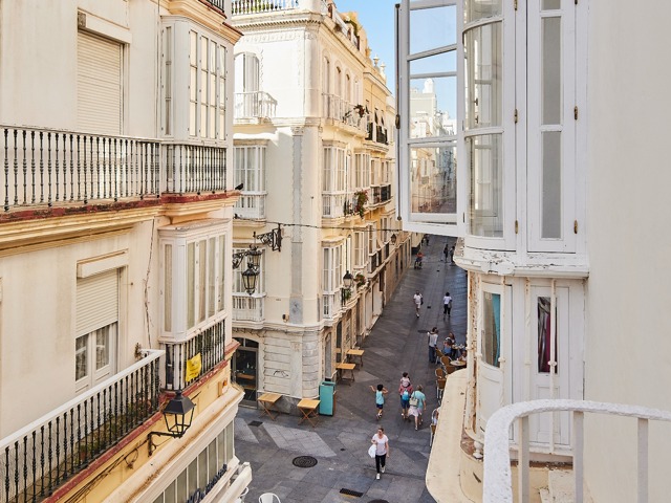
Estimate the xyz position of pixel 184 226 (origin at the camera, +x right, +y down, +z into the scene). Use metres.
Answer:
(-2.39, -0.39, 9.90)

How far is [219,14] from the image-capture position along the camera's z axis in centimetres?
1095

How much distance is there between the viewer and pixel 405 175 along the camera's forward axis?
902 centimetres

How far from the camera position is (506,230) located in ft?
25.6

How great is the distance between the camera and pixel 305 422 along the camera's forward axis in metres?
22.0

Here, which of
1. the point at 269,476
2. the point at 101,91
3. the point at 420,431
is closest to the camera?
the point at 101,91

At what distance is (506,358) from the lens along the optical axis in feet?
26.0

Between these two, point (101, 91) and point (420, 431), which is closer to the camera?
point (101, 91)

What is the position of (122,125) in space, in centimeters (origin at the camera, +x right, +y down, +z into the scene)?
(-309, -183, 907)

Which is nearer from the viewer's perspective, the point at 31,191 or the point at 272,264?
the point at 31,191

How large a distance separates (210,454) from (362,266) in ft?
66.4

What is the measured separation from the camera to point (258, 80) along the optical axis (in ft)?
76.3

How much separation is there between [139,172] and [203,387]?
13.2 feet

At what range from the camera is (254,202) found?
75.4 feet

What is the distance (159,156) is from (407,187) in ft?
12.3

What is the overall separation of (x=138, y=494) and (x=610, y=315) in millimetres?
6566

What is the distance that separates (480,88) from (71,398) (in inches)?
257

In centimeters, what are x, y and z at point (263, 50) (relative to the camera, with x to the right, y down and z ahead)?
(-264, -738, 2312)

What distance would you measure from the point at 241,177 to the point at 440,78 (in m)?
15.5

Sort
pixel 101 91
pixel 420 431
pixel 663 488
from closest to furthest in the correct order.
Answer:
pixel 663 488 → pixel 101 91 → pixel 420 431

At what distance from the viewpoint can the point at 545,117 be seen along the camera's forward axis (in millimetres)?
7658

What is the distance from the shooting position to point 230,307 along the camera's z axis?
12.2 m

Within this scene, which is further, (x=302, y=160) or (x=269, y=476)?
(x=302, y=160)
